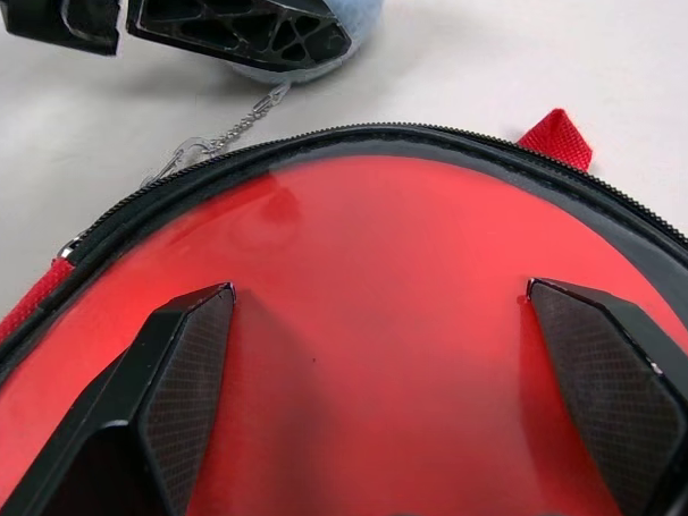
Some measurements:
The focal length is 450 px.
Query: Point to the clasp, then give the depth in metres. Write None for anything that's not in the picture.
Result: x=186, y=149, 0.16 meters
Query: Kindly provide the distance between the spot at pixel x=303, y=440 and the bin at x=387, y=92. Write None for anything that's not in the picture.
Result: None
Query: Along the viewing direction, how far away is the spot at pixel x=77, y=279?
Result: Around 0.10 meters
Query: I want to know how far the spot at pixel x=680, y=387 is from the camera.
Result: Around 0.06 meters
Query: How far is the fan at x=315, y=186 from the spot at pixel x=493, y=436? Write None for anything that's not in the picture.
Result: None
